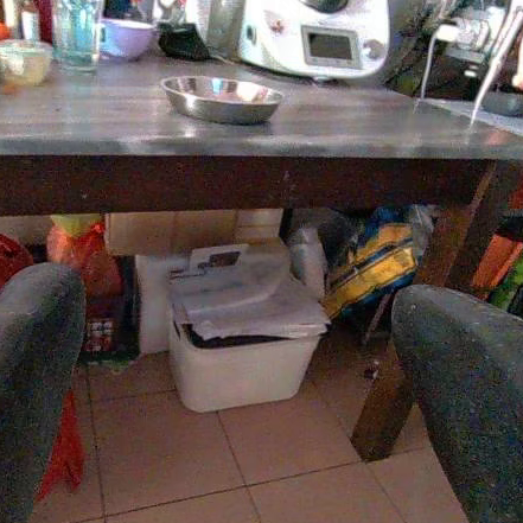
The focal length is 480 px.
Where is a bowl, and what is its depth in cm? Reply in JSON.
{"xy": [236, 104], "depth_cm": 54.0}
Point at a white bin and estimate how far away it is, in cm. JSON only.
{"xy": [216, 378], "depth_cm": 107.0}
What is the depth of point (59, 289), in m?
0.088
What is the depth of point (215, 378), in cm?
107.0
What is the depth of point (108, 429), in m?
1.047
